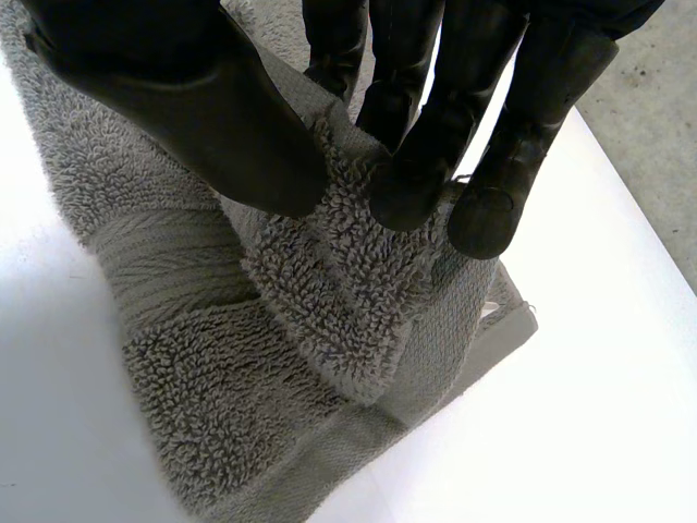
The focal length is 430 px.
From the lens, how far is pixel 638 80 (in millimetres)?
514

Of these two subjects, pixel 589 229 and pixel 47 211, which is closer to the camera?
pixel 47 211

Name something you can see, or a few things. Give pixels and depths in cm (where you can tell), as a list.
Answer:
- towel [241,372]
- desk [588,361]: 28.8 cm

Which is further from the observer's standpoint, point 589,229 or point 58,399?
point 589,229

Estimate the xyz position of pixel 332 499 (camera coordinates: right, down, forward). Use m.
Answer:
(-0.004, 0.086, 0.152)

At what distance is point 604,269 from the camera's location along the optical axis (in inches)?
14.61

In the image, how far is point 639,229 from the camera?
49.3 centimetres

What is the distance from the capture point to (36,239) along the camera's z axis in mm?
132

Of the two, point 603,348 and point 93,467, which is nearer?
point 93,467

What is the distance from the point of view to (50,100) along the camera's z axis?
0.145 metres

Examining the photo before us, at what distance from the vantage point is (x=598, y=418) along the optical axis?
0.268m

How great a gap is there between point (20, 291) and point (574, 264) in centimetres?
35.1

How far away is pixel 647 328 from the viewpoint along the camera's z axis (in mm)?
373

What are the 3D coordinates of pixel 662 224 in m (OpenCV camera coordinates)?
(0.397, -0.041, 0.530)

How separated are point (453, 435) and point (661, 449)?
0.692 ft

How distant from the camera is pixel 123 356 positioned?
132 mm

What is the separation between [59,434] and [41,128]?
0.325ft

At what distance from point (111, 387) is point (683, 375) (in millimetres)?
457
